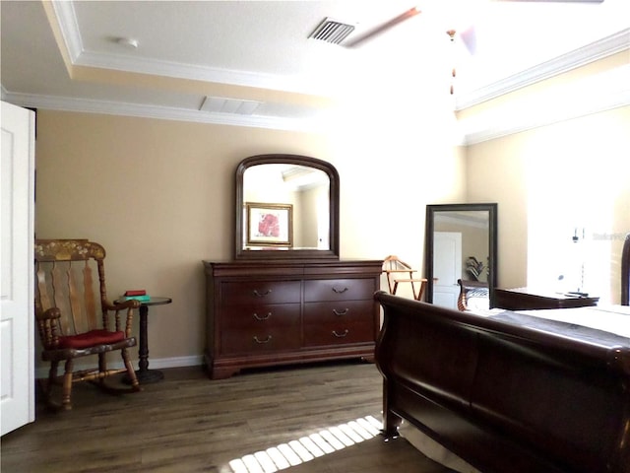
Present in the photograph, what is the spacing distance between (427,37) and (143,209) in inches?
110

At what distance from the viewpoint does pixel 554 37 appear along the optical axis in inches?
132

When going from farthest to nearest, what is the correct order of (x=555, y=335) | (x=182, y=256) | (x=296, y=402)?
1. (x=182, y=256)
2. (x=296, y=402)
3. (x=555, y=335)

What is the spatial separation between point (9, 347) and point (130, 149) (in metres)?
2.00

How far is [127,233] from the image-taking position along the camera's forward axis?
13.5ft

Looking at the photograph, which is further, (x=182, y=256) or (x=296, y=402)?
(x=182, y=256)

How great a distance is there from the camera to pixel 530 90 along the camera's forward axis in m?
4.06

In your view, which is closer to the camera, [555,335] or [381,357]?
[555,335]

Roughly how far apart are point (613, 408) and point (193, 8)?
297cm

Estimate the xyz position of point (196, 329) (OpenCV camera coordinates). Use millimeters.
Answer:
(-1127, 884, 4336)

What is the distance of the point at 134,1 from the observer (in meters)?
2.78

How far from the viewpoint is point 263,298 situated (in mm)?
4059

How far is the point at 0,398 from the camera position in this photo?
2.72 metres

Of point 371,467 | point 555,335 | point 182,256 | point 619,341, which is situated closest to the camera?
point 555,335

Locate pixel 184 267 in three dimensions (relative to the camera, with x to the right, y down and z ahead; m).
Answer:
(-1.23, 0.29, 4.29)

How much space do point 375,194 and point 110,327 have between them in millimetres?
2963

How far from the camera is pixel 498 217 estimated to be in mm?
5039

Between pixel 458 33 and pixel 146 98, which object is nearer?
pixel 458 33

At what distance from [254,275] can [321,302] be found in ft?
2.29

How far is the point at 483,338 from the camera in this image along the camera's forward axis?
2064 millimetres

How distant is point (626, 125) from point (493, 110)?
3.74 ft

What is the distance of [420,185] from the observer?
17.3 feet

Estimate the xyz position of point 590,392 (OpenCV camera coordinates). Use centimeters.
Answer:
(96, 54, 159)
